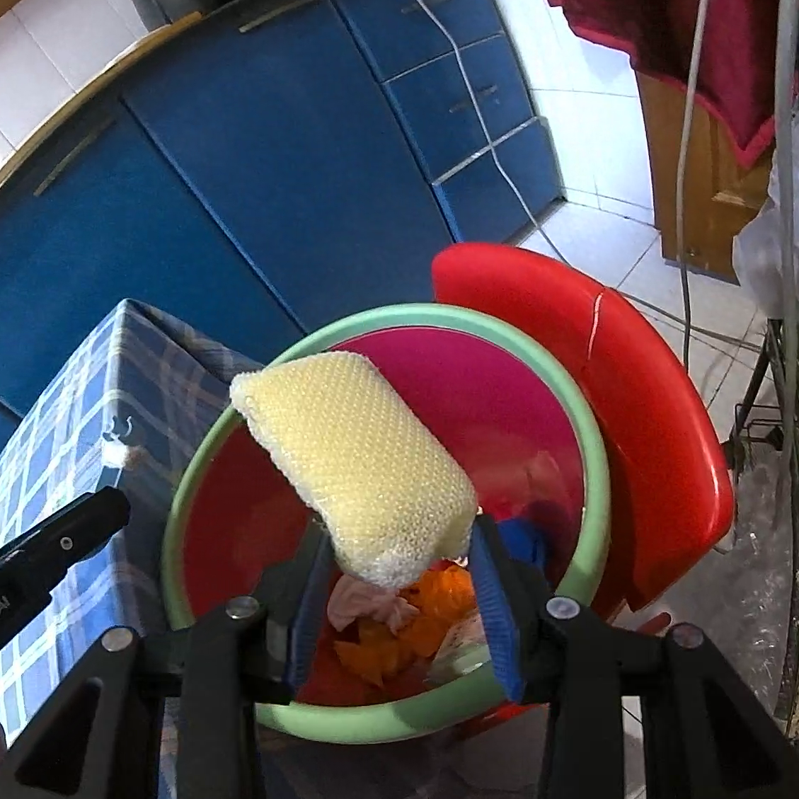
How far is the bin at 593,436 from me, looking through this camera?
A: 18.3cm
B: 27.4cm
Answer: A
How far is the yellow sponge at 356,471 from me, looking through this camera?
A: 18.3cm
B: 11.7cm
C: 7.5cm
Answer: B
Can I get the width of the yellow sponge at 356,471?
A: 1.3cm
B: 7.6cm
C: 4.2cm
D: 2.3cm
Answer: C
